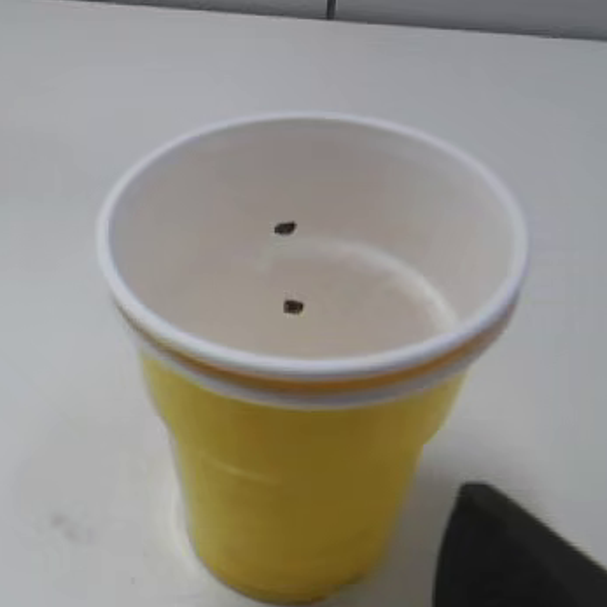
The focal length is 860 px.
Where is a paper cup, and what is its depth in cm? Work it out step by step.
Pixel: (313, 272)
Endpoints: (271, 117), (399, 507)
Size in pixels = √((399 - 271)² + (507 - 117)²) = 410 px
Actual size ≈ 8.1 cm
Depth = focal length × actual size / size in pixels = 860 × 8.1 / 410 = 17.0 cm
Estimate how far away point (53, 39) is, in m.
0.387
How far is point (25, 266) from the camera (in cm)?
27.3
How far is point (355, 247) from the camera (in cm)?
17.9
